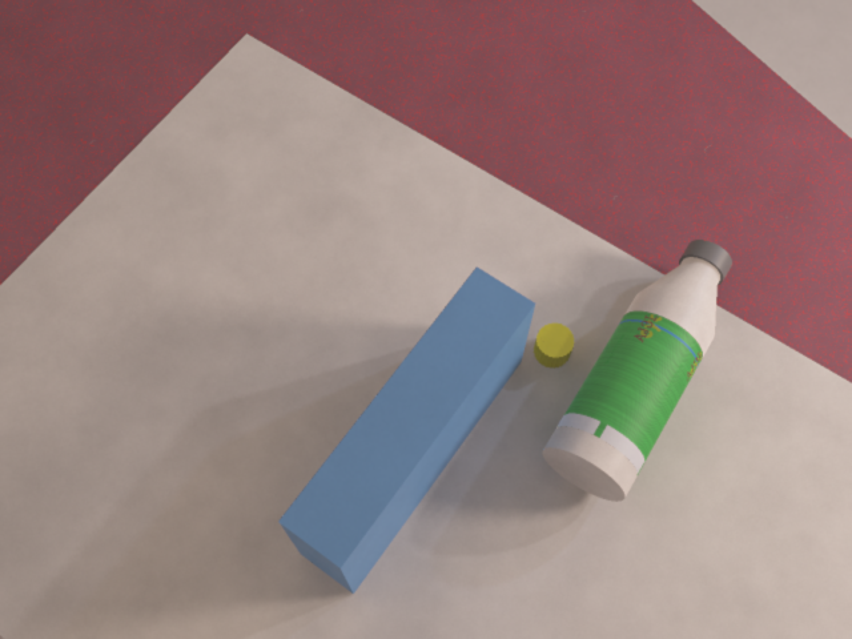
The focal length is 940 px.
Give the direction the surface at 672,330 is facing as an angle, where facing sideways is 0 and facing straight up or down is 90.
83 degrees
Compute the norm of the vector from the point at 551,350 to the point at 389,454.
0.148 m
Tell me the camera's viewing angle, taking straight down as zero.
24 degrees
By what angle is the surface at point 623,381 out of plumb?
76 degrees
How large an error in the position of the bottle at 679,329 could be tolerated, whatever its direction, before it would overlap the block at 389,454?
0.042 m
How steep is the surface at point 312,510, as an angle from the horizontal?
0 degrees
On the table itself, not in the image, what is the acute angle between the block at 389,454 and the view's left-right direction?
54 degrees
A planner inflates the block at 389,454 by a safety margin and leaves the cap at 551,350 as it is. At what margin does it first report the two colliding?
0.010 m
